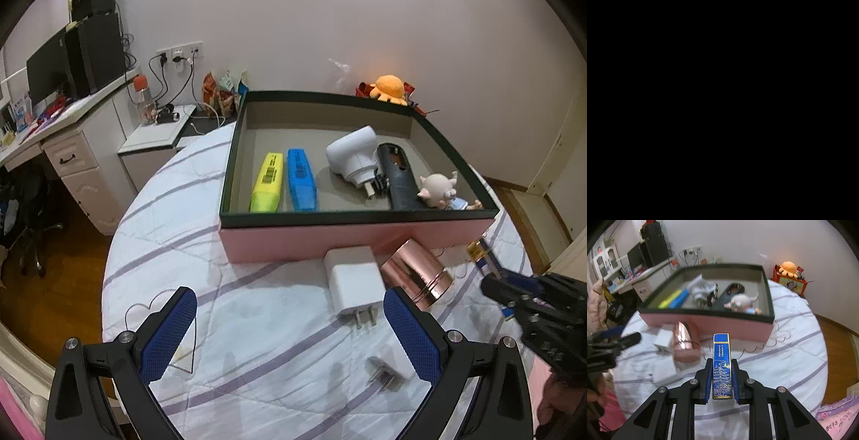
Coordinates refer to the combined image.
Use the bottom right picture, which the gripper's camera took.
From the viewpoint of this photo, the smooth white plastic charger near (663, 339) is 17.1 centimetres away.
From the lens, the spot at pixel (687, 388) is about 6.7 centimetres away.
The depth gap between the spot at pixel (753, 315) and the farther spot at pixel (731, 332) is 3.7 centimetres.
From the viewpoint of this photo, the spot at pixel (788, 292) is 24.6 centimetres away.
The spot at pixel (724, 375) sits 9.7 centimetres from the camera.
